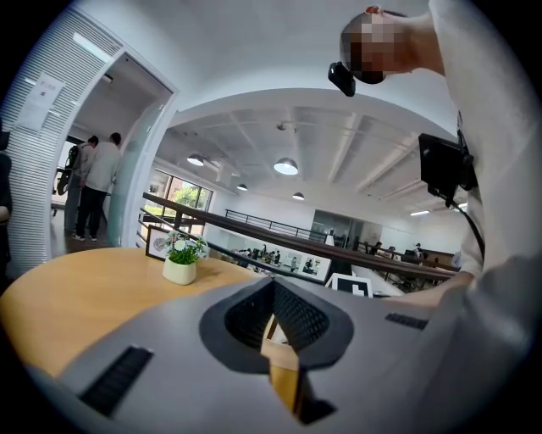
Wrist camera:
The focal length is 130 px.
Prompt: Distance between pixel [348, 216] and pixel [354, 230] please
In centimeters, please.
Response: 69

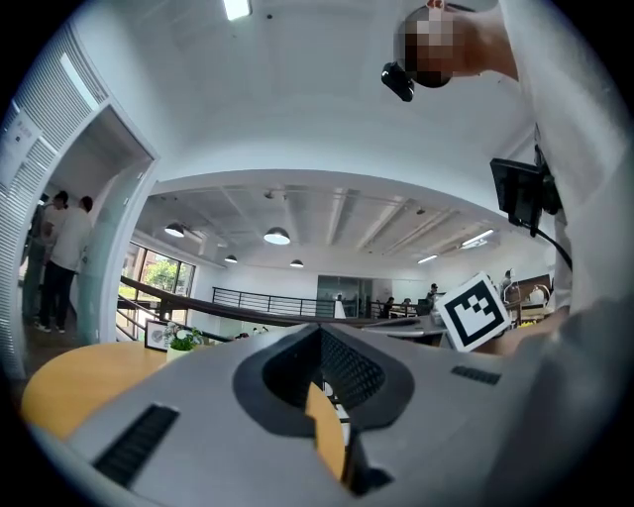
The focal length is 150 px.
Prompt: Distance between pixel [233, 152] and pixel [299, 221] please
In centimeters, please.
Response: 357

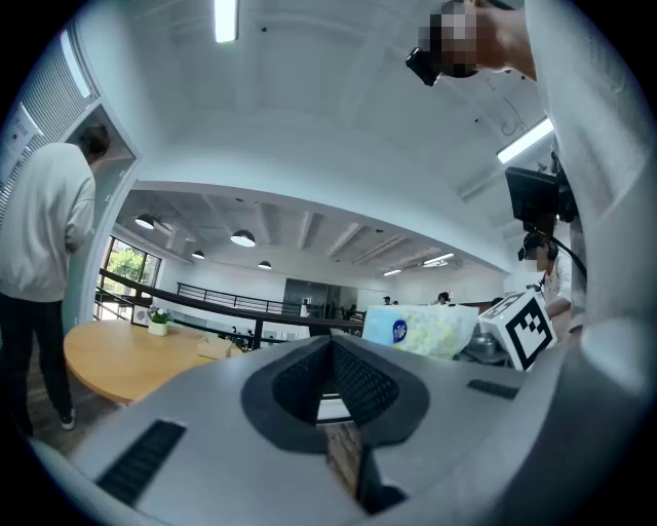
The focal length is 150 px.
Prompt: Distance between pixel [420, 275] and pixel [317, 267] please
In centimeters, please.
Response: 445

